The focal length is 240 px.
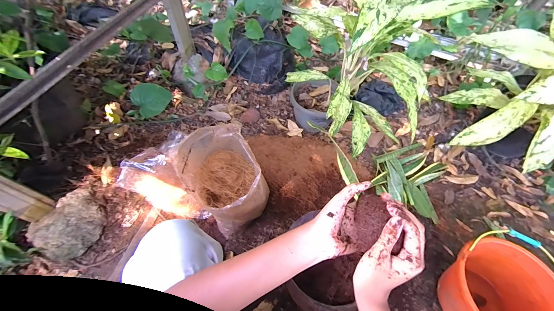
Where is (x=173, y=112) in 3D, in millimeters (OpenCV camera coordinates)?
(-480, -197, 1127)

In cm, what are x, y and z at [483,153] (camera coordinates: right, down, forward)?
(89.7, -0.7, 105.9)

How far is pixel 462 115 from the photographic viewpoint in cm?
115.1

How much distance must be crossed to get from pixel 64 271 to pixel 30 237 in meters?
0.142

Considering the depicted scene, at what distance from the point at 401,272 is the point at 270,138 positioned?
0.843m

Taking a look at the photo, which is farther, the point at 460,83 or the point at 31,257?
the point at 460,83

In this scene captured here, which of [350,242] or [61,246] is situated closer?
[350,242]

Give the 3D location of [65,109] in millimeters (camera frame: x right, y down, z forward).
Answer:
(-776, -169, 893)

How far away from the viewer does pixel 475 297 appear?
777 millimetres

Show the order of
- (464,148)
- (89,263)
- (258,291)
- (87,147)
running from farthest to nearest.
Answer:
(464,148)
(87,147)
(89,263)
(258,291)

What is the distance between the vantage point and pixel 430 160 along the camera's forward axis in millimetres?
1078

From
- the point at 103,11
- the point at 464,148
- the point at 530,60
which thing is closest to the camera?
the point at 530,60

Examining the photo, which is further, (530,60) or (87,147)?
(87,147)

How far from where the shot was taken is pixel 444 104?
117.1 cm

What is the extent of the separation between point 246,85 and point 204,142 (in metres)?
0.530

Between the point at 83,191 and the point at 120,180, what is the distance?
132 mm

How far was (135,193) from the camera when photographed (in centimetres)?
90.8

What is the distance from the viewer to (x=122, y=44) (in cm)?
138.7

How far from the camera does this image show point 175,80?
46.93 inches

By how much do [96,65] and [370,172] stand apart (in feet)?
4.670

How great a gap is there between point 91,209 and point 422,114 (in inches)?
55.76

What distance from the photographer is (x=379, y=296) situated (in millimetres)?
306

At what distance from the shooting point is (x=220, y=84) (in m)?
1.191
